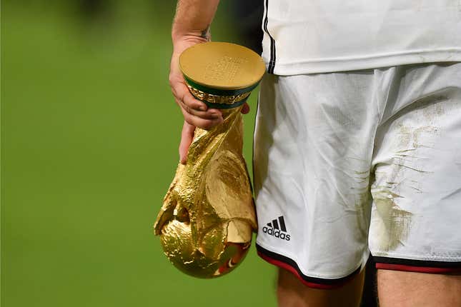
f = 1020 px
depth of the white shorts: 150 cm
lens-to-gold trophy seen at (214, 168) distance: 161 cm
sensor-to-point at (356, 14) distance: 143 cm
